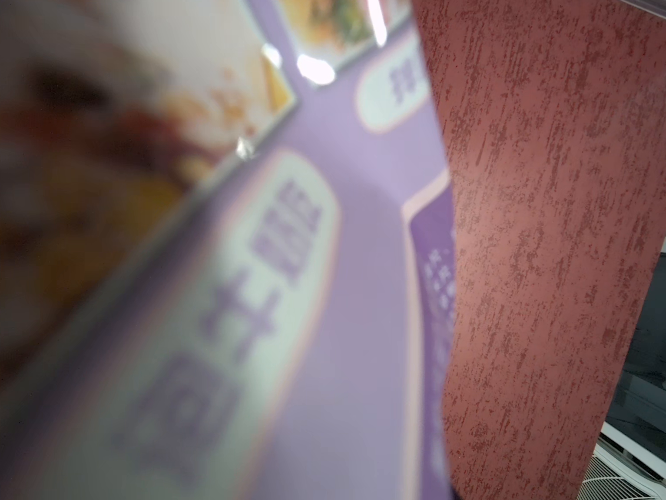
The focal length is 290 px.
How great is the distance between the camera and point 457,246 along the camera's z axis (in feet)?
1.992

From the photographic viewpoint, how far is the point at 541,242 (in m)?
0.626

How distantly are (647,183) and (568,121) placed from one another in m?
0.235

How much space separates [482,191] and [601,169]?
271 millimetres

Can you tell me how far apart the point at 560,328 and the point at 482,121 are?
18.01 inches

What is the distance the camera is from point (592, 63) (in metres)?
0.592

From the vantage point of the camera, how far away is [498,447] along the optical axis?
68.2cm

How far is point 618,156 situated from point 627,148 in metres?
0.024

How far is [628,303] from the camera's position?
0.672 metres

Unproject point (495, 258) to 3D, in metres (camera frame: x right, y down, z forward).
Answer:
(0.340, 0.017, 0.619)

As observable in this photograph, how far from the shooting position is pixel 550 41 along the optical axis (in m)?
0.577

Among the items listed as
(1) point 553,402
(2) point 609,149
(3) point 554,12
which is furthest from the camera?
(1) point 553,402

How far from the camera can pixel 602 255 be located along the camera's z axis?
0.648 m

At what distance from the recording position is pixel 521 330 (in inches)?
25.54

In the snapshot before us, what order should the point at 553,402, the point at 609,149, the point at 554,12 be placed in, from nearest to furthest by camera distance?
the point at 554,12
the point at 609,149
the point at 553,402

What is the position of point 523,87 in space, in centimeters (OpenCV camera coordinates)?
(38.0, -30.4, 58.2)

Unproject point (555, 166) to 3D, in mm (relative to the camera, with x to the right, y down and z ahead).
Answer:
(463, -162, 609)

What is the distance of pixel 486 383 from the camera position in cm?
65.6

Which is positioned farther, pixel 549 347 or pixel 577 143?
pixel 549 347

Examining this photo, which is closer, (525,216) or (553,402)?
(525,216)

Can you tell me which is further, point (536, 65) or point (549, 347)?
point (549, 347)

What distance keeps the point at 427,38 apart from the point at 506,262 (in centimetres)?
44.6

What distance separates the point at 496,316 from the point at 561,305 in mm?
151
